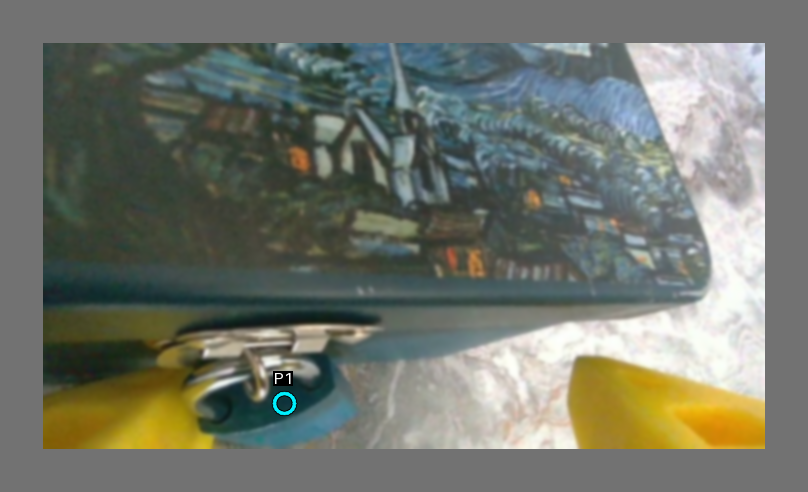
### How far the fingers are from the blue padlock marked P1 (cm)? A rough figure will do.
2 centimetres

